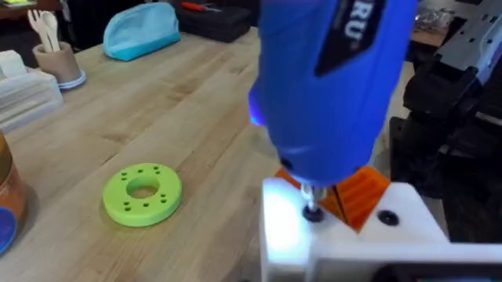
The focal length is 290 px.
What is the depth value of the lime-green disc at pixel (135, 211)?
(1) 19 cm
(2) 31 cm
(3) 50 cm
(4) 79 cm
2
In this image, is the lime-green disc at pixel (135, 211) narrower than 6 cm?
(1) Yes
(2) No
2
